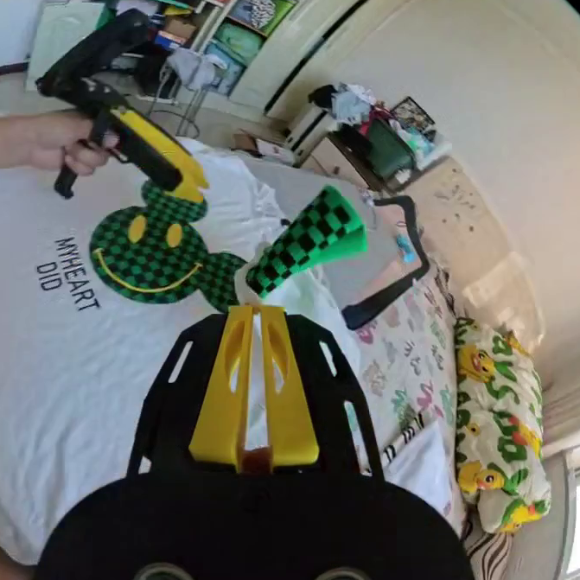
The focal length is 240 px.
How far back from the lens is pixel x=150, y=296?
11.1 in
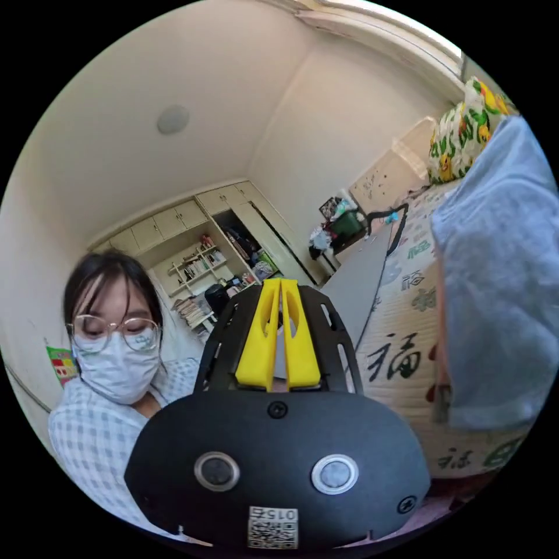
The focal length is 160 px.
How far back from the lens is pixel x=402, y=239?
23.9 in
